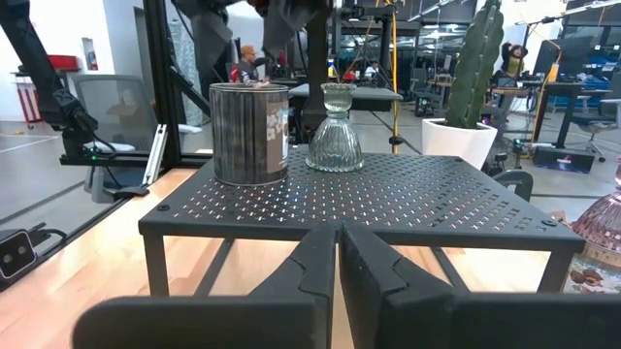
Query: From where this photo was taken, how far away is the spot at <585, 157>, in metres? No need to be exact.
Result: Roughly 3.62 m from the viewpoint.
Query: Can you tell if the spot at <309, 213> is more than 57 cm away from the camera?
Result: no
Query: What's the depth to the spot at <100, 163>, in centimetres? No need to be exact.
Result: About 79 cm.
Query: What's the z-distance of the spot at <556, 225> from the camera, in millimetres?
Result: It's about 239 mm away.
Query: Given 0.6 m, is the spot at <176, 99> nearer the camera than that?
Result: no
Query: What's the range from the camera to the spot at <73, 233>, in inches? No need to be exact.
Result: Its depth is about 19 in.
